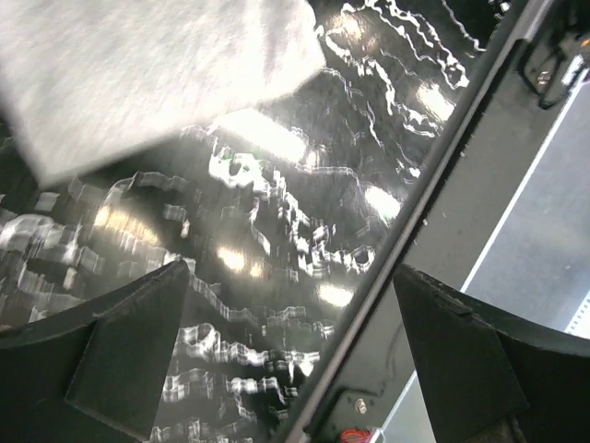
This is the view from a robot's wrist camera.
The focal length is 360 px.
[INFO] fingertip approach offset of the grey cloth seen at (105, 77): 13.5cm
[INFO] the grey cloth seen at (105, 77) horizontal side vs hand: left
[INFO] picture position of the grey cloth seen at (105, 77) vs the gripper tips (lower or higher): higher
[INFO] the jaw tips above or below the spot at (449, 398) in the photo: above
